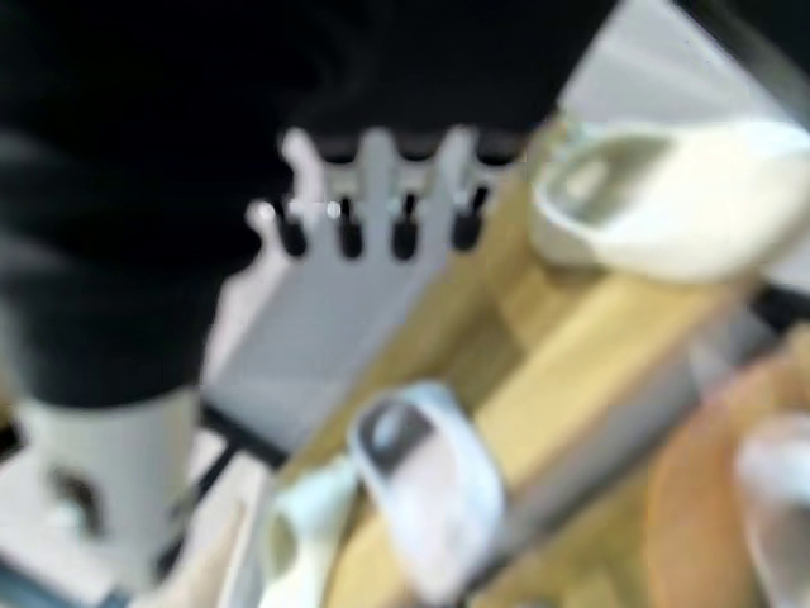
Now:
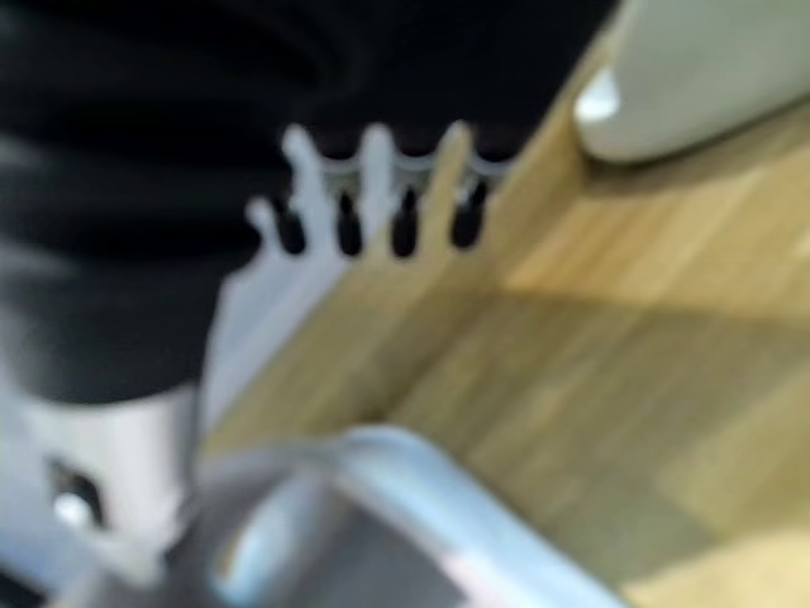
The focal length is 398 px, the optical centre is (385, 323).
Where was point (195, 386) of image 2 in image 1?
on the gripper
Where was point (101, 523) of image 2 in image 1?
on the gripper
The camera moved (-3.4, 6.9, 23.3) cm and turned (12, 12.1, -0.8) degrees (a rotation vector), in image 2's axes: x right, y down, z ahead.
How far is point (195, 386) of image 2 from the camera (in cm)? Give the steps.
Match in image 1: it moves with the camera, so can't triangulate
Depth by eye ~ 8.7 cm
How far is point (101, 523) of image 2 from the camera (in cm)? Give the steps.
Match in image 1: it moves with the camera, so can't triangulate
Depth by eye ~ 9.6 cm
